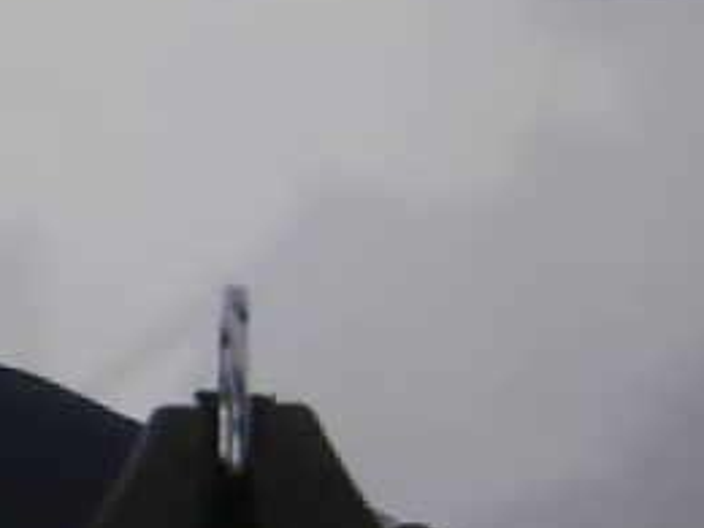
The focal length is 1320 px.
I'm checking: the surface at 328,318 further than 0.9 metres from the camera?
Options: Yes | No
No
How far off is the surface at 142,1 from whoever took this picture?
Options: 0.900 metres | 0.555 metres
0.555 metres
From where this photo was taken, how far away is the surface at 71,350?
Options: 0.276 metres | 0.455 metres
0.455 metres
Is the surface at 388,12 more remote from the camera than the surface at 228,445?
Options: Yes | No
Yes
Where along the depth axis is the surface at 377,96, counting from the camera?
Options: 0.494 metres | 0.231 metres
0.494 metres
What's the depth to the surface at 572,117?
Options: 4.294 metres | 0.977 metres | 2.048 metres | 0.466 metres
0.466 metres
